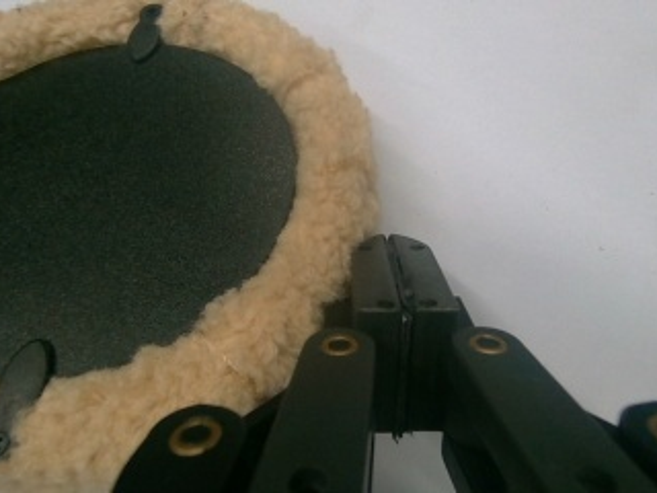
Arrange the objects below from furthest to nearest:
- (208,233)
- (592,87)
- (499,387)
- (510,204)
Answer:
(592,87), (510,204), (208,233), (499,387)

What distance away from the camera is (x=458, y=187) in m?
0.135

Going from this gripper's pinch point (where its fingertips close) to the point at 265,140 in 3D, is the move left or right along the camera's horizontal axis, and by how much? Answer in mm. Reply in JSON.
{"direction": "left", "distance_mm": 30}

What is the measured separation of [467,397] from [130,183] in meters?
0.093

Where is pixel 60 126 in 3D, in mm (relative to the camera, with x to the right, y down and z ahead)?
(-74, -33, 126)

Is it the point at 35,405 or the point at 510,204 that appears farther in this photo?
the point at 510,204

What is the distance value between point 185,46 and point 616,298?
14.6cm

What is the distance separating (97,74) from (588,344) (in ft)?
0.522

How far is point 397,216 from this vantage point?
130 mm

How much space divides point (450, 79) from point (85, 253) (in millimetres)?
127

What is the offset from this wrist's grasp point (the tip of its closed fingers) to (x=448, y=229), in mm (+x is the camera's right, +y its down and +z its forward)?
(21, -11, 16)

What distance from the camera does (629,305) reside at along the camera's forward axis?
116 mm

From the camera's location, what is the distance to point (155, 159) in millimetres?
117

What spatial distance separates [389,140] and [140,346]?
0.310 ft

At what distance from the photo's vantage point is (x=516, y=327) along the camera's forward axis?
11.4 cm

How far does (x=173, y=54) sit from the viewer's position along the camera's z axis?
139mm

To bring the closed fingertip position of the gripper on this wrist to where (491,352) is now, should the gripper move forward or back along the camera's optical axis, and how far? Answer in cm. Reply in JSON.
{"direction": "back", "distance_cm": 4.7}

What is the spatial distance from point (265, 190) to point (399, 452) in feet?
0.218

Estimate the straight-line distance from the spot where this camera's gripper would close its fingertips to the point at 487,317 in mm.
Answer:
31

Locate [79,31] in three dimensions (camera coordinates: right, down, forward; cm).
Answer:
(-8.0, -6.9, 14.5)

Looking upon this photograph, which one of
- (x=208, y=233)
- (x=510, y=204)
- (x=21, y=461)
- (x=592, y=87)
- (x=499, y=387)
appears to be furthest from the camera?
(x=592, y=87)

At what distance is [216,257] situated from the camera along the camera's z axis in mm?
100

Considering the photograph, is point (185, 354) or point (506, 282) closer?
point (185, 354)

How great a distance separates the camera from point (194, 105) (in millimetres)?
127

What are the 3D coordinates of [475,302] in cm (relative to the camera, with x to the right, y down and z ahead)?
(3.9, 1.5, 11.8)

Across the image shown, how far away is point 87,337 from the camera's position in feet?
0.307
